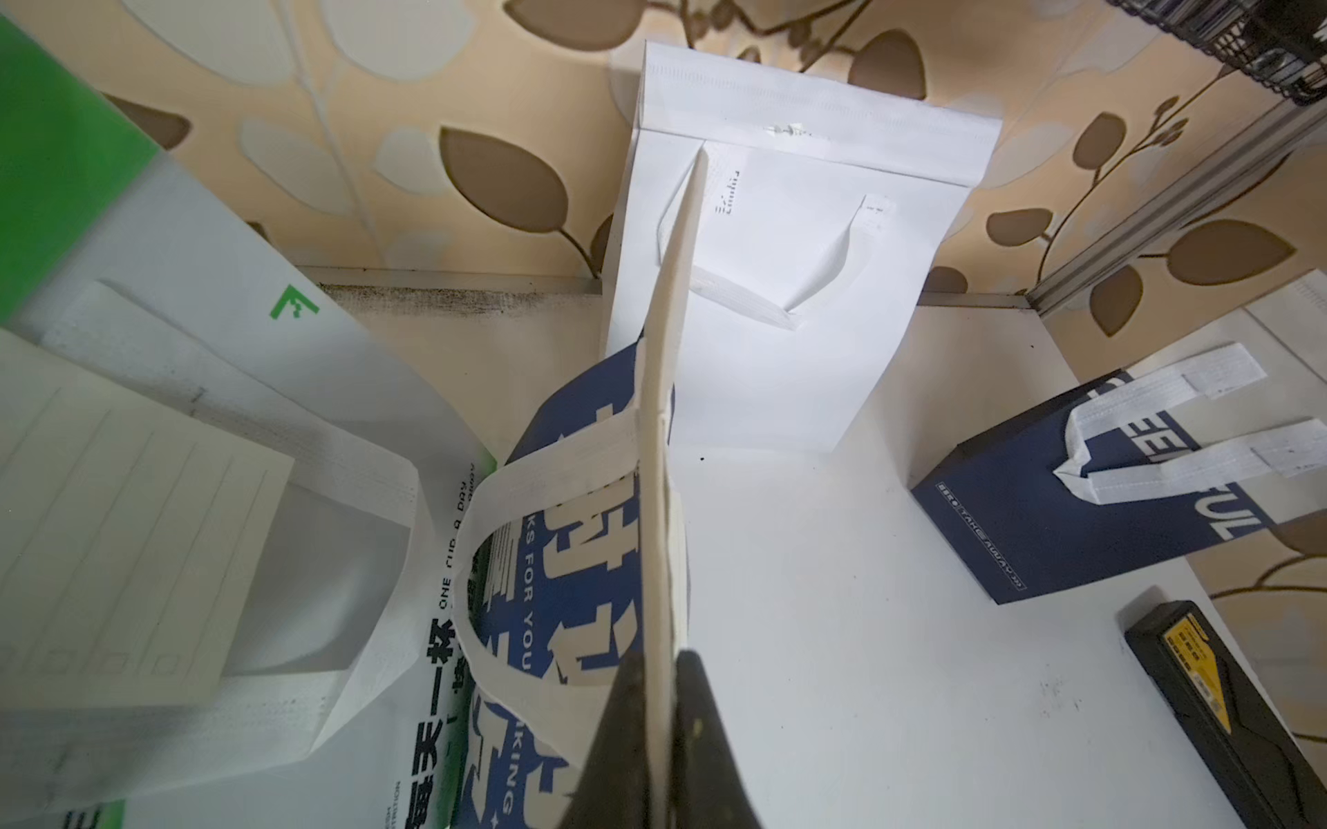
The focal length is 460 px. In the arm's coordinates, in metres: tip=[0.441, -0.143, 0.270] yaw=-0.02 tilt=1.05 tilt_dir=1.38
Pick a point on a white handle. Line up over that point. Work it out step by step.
White handle: at (1131, 485)
Spot straight below the gripper: (549, 705)
Error right in the image ≈ 0.382 m
Error up in the image ≈ 0.128 m
Image right, in the arm's axes = (cos(yaw), sin(yaw)) = (cos(-0.02), sin(-0.02)) = (1.000, -0.020)
Image up, in the arm's axes = (-sin(yaw), cos(yaw)) = (0.020, 1.000)
Move = error right × image right + error up × image up = 0.382 × (1.000, -0.020) + 0.128 × (0.020, 1.000) = (0.385, 0.120) m
New position = tip + move = (0.441, -0.143) + (0.385, 0.120) = (0.826, -0.023) m
Length of the move = √(0.385² + 0.120²) = 0.403 m
Lined up to begin with (within 0.02 m)? 0.403 ≥ 0.02, so no
